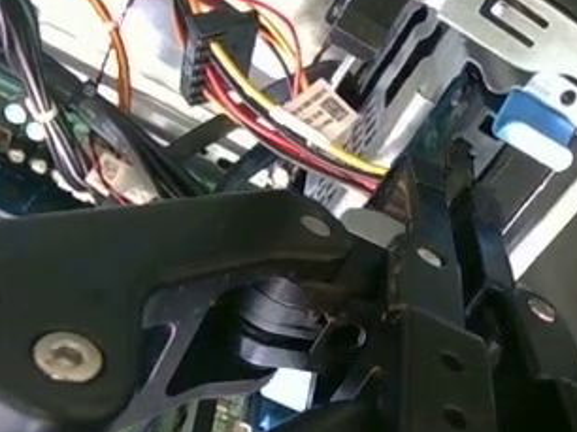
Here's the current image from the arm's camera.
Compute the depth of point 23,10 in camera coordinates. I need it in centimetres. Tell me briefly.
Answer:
Estimated at 24.0 cm.
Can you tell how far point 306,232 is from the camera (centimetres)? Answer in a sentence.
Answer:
It's roughly 11.3 cm from the lens.
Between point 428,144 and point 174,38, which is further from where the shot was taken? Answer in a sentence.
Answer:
Point 174,38, it's more distant.
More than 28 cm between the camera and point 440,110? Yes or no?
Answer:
no
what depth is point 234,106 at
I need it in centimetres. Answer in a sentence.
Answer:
The depth is 16.4 cm.
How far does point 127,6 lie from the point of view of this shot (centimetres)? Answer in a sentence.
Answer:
It's roughly 30.2 cm from the lens.
